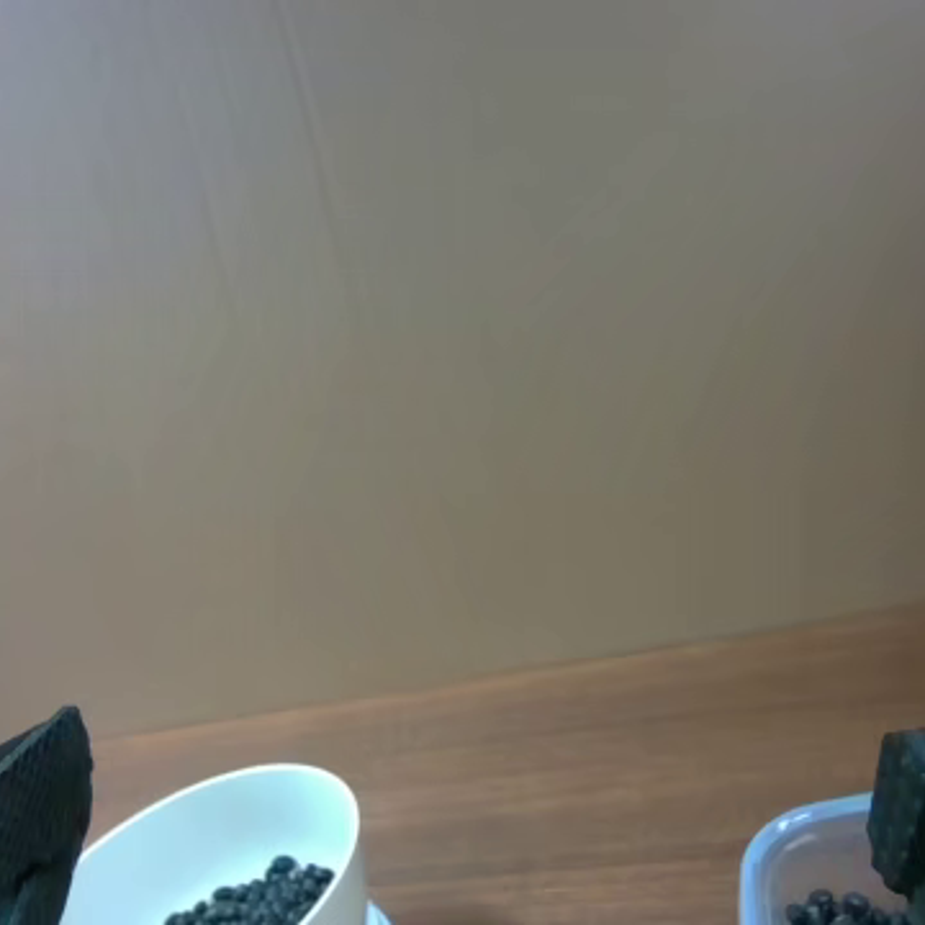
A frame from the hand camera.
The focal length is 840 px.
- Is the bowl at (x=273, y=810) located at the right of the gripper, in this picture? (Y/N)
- N.
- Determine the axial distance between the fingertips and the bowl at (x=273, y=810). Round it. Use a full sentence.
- In the gripper's forward direction, the gap from the tips to the bowl at (x=273, y=810) measures 11 inches.
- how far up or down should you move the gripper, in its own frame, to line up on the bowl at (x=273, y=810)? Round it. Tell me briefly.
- You'd move 12 inches down.
